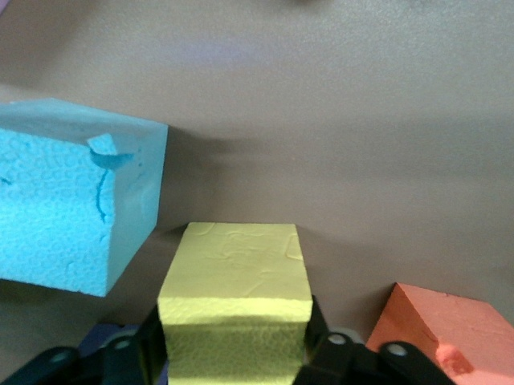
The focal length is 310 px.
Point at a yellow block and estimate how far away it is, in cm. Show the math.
Position in the image: (234, 301)
Edges: (158, 303), (311, 303)
Size in pixels = 311 − 158 = 153 px
Real size ≈ 5.8 cm
Depth = focal length × real size / size in pixels = 310 × 5.8 / 153 = 11.8 cm
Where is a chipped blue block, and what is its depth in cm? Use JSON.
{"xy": [81, 168], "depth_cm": 10.1}
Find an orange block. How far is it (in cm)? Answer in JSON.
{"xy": [461, 333], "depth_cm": 15.6}
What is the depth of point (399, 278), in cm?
18.6
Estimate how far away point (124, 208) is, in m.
0.119
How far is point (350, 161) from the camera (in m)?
0.161
